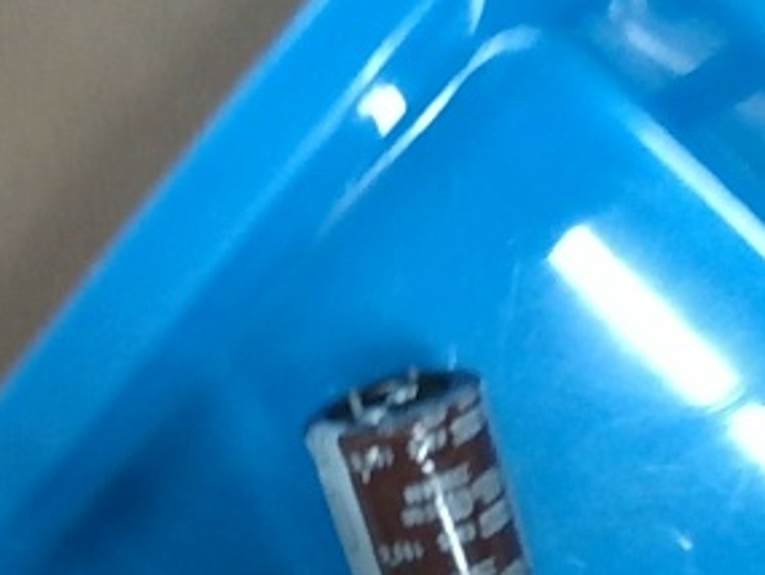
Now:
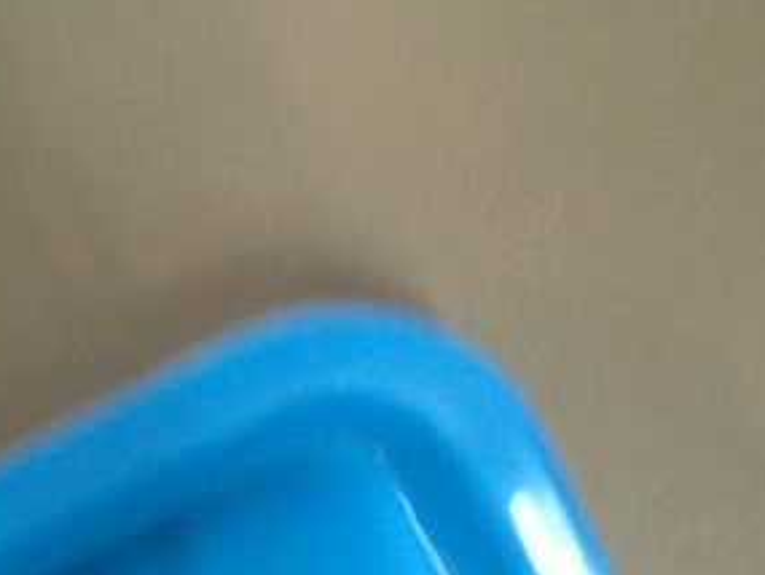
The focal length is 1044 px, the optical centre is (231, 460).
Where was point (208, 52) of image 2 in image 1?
out of view
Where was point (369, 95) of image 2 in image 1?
out of view
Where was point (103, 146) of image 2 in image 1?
out of view
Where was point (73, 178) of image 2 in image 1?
out of view
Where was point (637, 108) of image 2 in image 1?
out of view
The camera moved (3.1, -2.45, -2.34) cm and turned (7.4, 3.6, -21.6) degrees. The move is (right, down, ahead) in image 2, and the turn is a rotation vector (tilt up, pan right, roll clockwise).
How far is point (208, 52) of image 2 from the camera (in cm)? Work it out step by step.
Match in image 1: out of view, so can't triangulate
Depth ≈ 19.4 cm
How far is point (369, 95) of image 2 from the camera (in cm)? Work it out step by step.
Match in image 1: out of view, so can't triangulate
Depth ≈ 19.3 cm
